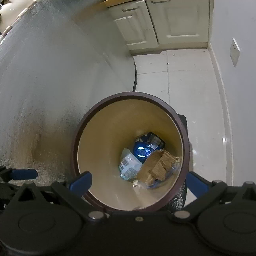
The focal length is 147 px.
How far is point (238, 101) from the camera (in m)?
0.503
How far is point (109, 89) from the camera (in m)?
0.604
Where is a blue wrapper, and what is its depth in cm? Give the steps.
Position in the image: (147, 145)
Edge pixels: (134, 155), (159, 136)
Size in the image = sqrt((159 - 134)^2 + (155 - 136)^2) = 31 px
Actual size: about 9.8 cm
Depth = focal length * actual size / size in the image = 147 * 9.8 / 31 = 46.5 cm
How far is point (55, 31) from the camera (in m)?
0.279
